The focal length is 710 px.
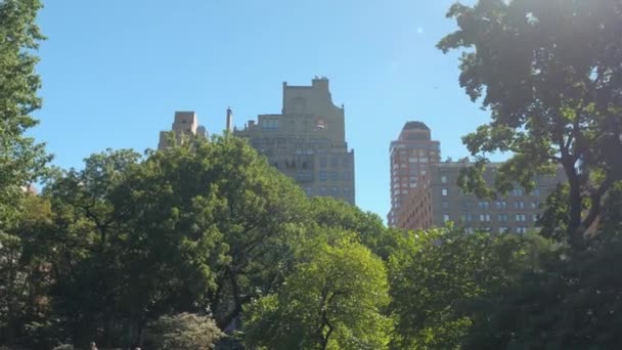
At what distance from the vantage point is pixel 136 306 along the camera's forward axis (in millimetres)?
39406

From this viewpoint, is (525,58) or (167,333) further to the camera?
(167,333)

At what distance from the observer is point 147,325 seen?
39.8 m

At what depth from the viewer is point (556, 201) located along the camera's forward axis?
25.8 meters

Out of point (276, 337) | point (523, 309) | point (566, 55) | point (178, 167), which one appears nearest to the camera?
point (523, 309)

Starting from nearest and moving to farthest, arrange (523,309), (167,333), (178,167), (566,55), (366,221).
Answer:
(523,309), (566,55), (167,333), (178,167), (366,221)

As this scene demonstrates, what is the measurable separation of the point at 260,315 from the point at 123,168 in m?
19.4

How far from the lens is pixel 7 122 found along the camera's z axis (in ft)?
73.1

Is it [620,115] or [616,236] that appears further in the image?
[620,115]

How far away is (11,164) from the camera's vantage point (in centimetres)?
2267

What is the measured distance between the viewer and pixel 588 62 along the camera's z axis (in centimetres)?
2112

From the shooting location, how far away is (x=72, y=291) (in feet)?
134

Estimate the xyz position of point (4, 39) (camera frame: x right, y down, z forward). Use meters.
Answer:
(-9.50, -4.20, 21.97)

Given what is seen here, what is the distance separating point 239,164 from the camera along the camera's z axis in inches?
1604

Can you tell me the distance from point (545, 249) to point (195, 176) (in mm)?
21756

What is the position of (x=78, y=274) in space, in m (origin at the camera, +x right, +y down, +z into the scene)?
(-13.31, 5.70, 40.50)

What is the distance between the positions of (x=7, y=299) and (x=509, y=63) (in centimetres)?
3222

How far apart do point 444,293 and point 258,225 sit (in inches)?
724

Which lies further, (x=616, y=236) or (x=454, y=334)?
(x=454, y=334)

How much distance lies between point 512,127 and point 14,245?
91.3 ft

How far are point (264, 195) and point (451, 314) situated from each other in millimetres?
20499

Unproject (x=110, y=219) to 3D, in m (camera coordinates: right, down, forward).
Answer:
(-11.53, 2.57, 40.84)

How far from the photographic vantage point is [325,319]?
25656mm
